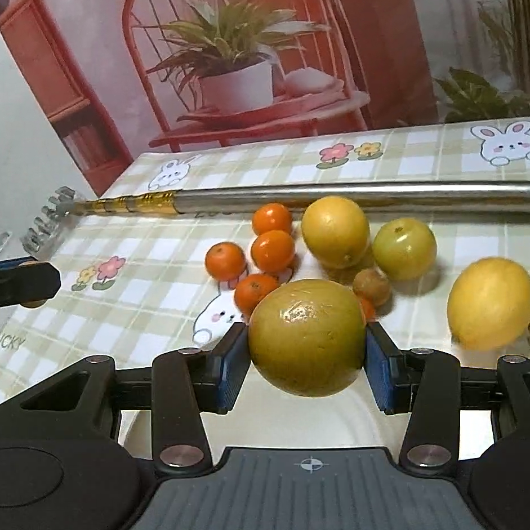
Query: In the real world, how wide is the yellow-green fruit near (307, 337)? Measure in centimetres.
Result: Roughly 3.6 centimetres.
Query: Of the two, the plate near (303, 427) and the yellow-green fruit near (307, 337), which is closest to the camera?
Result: The yellow-green fruit.
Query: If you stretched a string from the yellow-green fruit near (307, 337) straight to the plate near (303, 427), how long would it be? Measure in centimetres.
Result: Roughly 16.8 centimetres.
